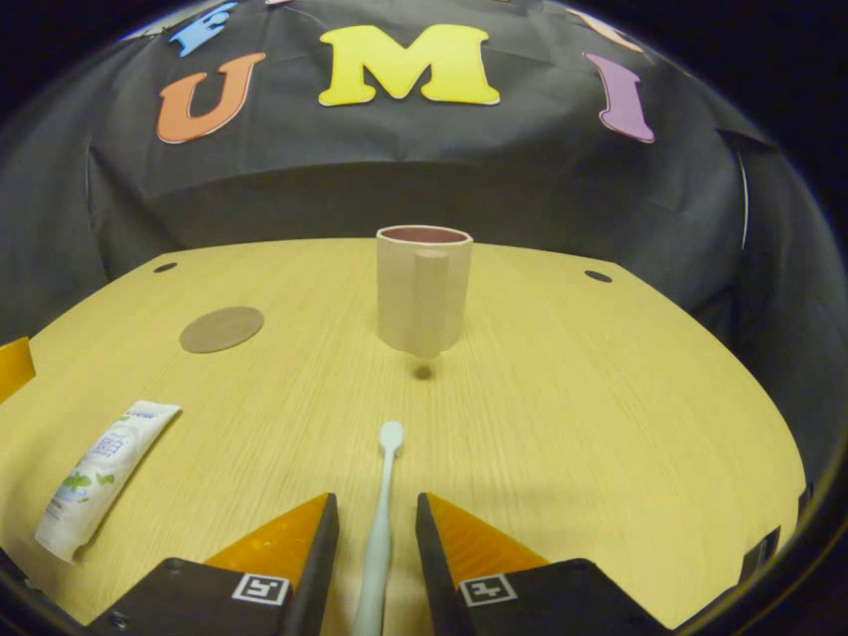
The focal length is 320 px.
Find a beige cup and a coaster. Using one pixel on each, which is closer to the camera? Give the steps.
Beige cup: pixel (425, 252), depth ≈ 19.3 cm
Coaster: pixel (230, 324), depth ≈ 31.0 cm
Comparison: 19.3 < 31.0
Answer: beige cup
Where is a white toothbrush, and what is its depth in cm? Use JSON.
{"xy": [381, 533], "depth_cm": 13.3}
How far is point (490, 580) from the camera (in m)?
0.069
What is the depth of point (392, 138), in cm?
45.7
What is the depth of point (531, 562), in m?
0.080
